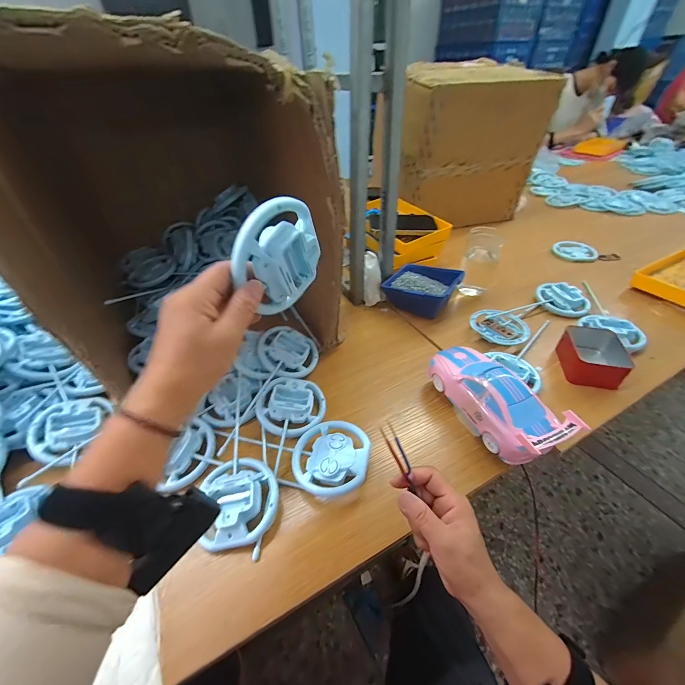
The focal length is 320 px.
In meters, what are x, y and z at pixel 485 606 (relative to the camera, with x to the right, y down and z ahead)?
(0.125, 0.230, 0.279)

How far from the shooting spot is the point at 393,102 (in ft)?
1.63

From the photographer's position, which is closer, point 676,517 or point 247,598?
point 247,598

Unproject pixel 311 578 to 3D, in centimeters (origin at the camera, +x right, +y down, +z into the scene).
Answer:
(-3.4, 26.3, 35.7)

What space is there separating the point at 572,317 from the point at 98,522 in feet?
2.51

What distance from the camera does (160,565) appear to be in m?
0.24

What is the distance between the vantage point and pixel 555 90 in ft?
2.23

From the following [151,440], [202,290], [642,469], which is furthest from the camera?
[642,469]

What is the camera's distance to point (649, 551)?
38.17 inches

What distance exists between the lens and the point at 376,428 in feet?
1.56

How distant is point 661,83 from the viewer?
1654mm

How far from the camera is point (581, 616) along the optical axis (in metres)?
0.88

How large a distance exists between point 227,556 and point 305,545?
0.09 meters

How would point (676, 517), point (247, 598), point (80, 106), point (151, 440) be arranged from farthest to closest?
point (676, 517) → point (80, 106) → point (247, 598) → point (151, 440)

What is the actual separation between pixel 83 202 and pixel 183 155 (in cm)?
21.7

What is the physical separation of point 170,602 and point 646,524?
137.0 cm

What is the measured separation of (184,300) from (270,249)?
7.9 cm

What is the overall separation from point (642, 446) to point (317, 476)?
1.42 meters

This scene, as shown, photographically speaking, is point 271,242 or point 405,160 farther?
point 405,160

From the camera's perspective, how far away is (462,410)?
1.498 feet

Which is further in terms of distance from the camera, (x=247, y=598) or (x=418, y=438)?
(x=418, y=438)

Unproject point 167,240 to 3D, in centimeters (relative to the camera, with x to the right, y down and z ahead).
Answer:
(-43.8, -25.4, 80.2)

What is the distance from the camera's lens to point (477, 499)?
1101mm
